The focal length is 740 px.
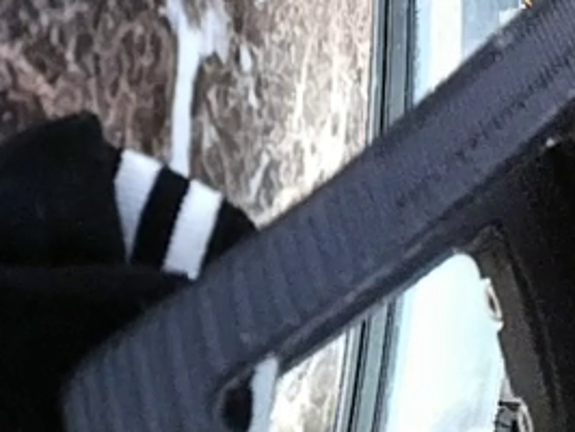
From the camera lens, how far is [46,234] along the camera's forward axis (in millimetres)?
65

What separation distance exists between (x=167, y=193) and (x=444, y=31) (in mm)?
233

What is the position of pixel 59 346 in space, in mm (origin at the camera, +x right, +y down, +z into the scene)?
(-20, 12, 64)

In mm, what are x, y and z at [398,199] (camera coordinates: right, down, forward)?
(9, -1, 57)

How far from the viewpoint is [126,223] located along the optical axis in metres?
0.08

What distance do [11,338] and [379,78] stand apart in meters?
0.17

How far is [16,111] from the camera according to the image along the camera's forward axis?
0.253 feet

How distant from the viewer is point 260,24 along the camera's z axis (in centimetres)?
13.5

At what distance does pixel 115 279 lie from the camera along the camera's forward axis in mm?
65

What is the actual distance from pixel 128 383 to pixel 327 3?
13.1 cm

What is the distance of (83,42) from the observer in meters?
0.09

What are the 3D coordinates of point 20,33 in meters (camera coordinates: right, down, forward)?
(-0.029, -0.020, 0.076)

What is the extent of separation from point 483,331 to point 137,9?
0.43 metres

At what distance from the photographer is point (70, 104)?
8.6cm

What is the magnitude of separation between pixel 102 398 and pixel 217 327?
11mm

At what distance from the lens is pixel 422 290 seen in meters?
0.28

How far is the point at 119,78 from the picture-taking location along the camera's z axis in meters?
0.10

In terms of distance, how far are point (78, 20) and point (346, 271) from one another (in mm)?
50
